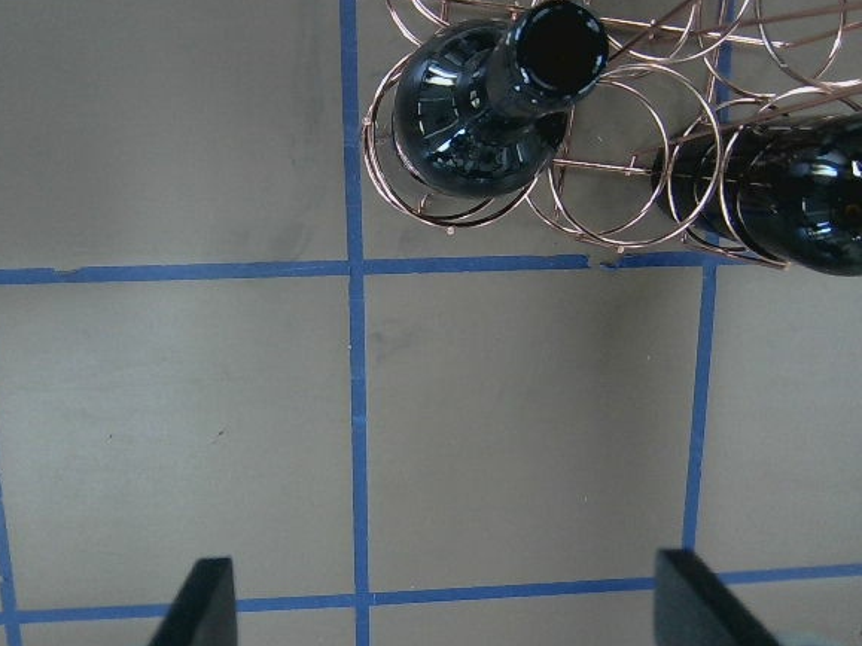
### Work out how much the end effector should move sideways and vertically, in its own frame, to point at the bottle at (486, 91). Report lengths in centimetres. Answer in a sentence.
Go 2.0 centimeters right and 12.6 centimeters up.

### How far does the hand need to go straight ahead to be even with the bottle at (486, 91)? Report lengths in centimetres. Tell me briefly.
8.2 centimeters along the approach axis.

